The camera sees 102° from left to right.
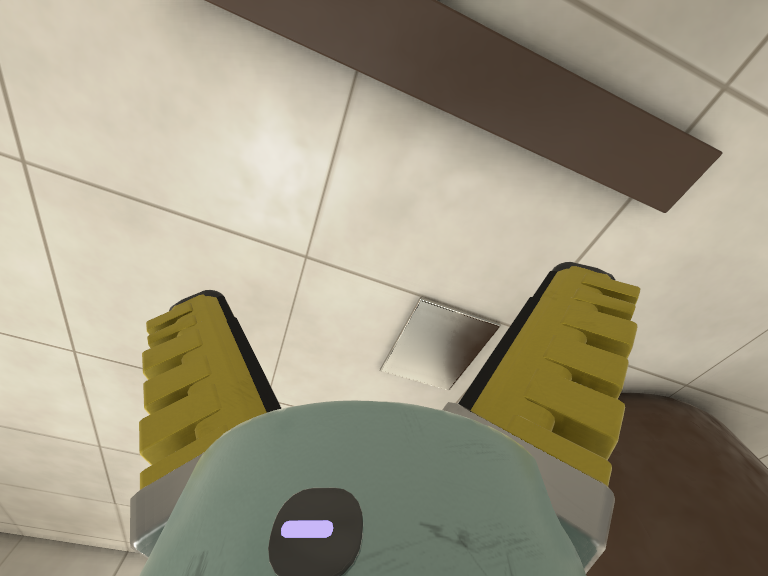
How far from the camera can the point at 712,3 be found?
0.784ft

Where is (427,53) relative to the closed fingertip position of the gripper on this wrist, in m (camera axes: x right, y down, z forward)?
(0.033, -0.187, 0.120)

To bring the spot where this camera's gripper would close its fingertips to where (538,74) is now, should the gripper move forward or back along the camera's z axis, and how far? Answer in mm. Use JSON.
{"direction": "forward", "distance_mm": 125}

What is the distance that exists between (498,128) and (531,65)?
0.046 meters

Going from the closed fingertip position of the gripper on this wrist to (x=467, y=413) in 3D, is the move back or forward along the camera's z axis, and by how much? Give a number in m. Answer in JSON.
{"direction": "back", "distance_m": 0.060}

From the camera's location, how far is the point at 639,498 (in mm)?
373

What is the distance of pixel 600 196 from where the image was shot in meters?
0.324

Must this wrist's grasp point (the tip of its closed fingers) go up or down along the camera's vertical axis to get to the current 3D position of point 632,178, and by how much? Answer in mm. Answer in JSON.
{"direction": "up", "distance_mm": 108}

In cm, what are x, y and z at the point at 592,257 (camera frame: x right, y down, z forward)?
(24.3, -3.6, 36.4)

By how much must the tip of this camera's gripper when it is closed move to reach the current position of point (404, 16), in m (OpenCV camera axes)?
(0.015, -0.205, 0.108)

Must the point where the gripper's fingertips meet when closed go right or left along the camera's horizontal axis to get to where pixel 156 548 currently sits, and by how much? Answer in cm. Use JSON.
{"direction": "left", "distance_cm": 3.0}

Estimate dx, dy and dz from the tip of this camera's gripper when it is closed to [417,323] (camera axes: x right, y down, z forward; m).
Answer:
(0.045, 0.039, 0.304)

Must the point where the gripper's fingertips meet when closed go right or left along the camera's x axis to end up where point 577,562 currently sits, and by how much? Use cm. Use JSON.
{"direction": "right", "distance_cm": 2.6}

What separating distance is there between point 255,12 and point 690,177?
0.388 metres

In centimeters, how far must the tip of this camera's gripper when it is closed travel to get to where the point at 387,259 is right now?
26.0

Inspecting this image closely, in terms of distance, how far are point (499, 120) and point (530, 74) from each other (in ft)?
0.119

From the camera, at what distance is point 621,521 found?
364 mm

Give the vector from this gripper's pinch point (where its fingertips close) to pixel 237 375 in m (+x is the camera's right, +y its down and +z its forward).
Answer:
(-0.036, 0.013, -0.041)

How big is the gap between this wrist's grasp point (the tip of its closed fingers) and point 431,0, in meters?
0.238

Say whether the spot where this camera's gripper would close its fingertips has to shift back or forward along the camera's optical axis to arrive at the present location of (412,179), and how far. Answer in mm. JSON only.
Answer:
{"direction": "forward", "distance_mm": 203}
